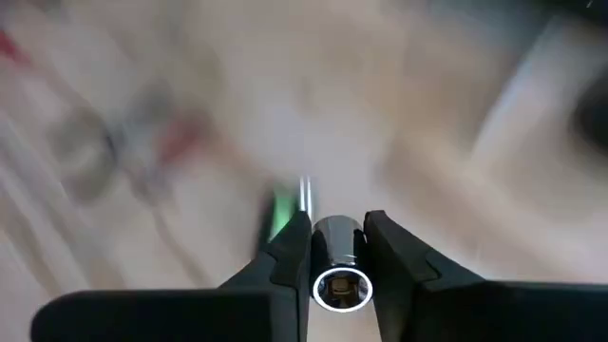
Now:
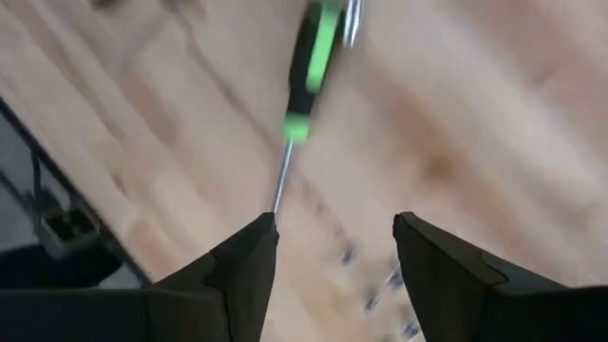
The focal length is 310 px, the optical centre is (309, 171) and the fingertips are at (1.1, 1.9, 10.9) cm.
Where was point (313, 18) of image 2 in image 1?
[269, 211]
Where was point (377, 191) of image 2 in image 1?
out of view
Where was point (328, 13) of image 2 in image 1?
[282, 205]
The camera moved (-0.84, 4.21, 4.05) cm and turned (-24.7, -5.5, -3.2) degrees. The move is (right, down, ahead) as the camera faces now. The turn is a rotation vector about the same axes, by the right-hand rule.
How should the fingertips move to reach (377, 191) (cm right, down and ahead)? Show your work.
In image 1: out of view, so can't triangulate
Estimated depth ≈ 25.9 cm
Right of the camera = (x - centre x) * depth / focal length = (377 - 309) * 25.9 / 310 = 5.7 cm
Down from the camera = (y - centre y) * depth / focal length = (191 - 171) * 25.9 / 310 = 1.7 cm
Offset = (right, down, depth) - fingertips = (5.7, 1.7, 25.9) - (1.1, 1.9, 10.9) = (4.6, -0.2, 15.0) cm
Would closing now pinch that exact spot? no
